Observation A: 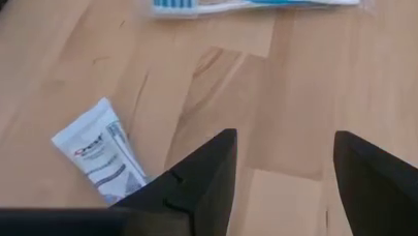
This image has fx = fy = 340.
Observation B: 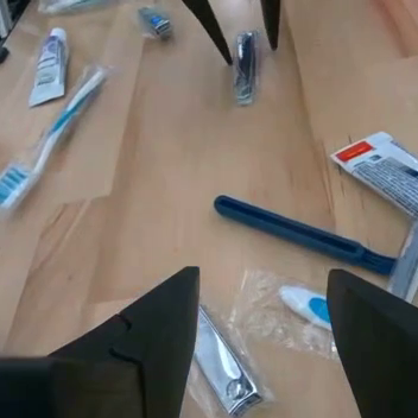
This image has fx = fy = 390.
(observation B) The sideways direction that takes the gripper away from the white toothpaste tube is left.
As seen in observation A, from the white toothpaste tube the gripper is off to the right.
